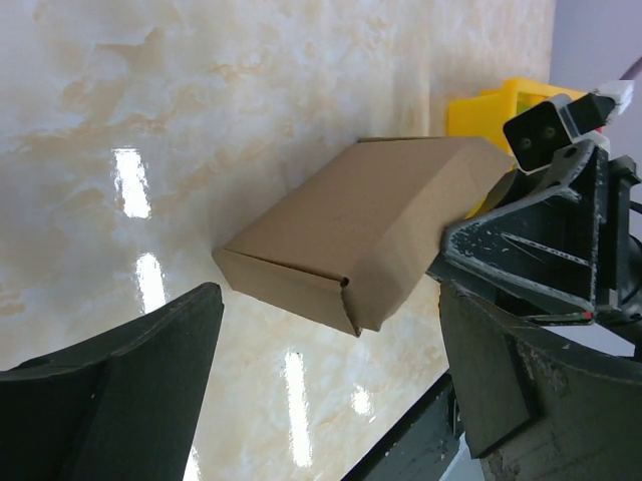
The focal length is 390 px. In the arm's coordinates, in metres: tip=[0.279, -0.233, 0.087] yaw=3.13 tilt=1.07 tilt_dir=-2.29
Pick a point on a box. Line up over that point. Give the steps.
Box: pixel (339, 253)
Where the gripper would land: (322, 290)
Offset right in the picture ≈ 0.012 m
Offset up in the picture ≈ 0.013 m
Picture right, in the arm's axes = (cos(yaw), sin(yaw)) = (cos(3.13), sin(3.13)) = (-1.000, 0.012)
Picture up, in the arm's axes = (-sin(yaw), cos(yaw)) = (-0.012, -1.000)
Move = offset right × picture right + offset up × picture up = 0.012 × (-1.000, 0.012) + 0.013 × (-0.012, -1.000) = (-0.012, -0.013) m
Target = tip + move = (0.279, -0.233) + (-0.012, -0.013) = (0.267, -0.246) m
Distance to move = √((-0.012)² + (-0.013)²) = 0.018 m
Already lined up (within 0.02 m)? 0.018 < 0.02, so yes
